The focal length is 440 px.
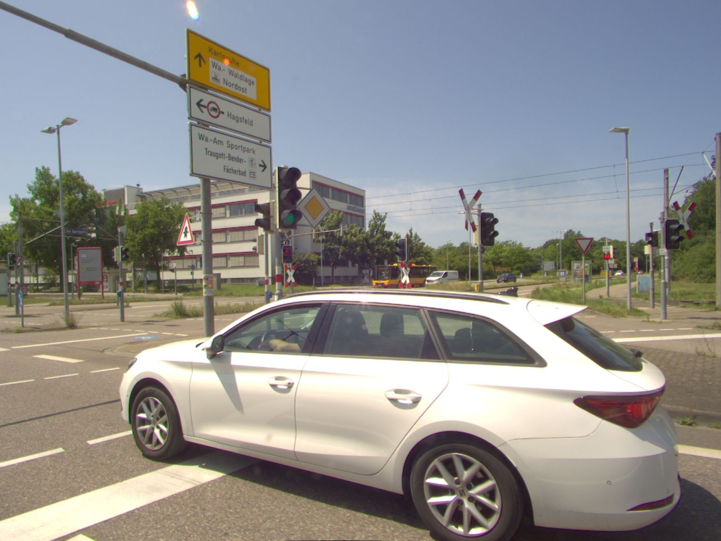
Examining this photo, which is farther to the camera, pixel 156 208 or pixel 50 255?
pixel 50 255

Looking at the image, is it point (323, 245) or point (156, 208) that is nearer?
point (156, 208)

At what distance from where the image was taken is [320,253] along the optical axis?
59.9 metres

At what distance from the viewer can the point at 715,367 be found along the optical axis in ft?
24.4

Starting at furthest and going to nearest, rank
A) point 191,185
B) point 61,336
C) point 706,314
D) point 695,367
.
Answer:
point 191,185, point 706,314, point 61,336, point 695,367

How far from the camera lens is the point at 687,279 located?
38.9 meters

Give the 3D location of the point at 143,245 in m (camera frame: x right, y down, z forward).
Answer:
(-23.45, -2.56, 46.64)

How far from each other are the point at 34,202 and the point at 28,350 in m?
57.4

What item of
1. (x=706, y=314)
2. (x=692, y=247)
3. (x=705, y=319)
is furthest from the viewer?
(x=692, y=247)

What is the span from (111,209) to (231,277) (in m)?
21.6

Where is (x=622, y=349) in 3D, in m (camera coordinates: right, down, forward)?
(1.49, 0.44, 2.62)

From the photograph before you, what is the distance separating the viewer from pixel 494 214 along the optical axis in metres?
13.8

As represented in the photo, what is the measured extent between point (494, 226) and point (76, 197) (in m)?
56.3

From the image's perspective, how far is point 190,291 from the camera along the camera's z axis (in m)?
47.3

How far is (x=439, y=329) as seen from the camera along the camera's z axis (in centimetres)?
287

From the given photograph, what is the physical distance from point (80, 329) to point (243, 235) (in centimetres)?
4314

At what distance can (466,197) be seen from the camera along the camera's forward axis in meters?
13.2

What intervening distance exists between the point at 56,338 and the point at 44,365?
14.9 feet

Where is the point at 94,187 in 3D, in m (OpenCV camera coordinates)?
(-36.56, -10.94, 58.92)

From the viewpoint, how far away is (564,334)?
2.57 m

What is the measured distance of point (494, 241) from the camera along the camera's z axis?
1375 centimetres

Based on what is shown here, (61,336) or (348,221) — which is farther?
(348,221)

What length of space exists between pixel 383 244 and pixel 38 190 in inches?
1792
